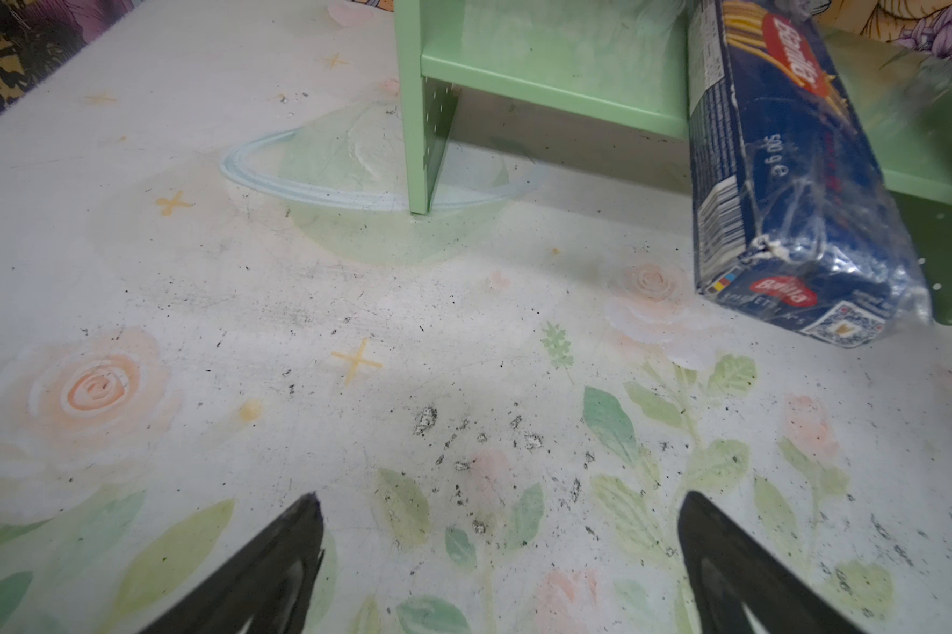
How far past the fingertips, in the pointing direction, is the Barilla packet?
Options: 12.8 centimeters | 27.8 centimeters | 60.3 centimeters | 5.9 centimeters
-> 5.9 centimeters
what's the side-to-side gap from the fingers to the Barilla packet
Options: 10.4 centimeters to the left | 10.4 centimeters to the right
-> 10.4 centimeters to the right
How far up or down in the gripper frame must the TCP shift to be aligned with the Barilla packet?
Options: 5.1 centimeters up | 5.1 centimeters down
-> 5.1 centimeters up
